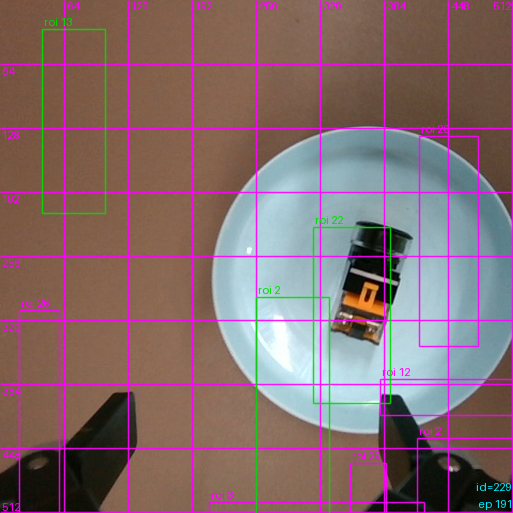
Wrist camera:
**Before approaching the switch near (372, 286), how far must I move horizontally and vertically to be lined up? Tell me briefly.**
Correction is 59 millimeters right and 42 millimeters up.

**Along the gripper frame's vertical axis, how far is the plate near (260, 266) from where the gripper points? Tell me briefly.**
Target offset 49 millimeters up.

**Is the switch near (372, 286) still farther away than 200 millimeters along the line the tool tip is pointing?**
no

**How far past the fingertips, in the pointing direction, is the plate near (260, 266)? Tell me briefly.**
It's 107 millimeters.

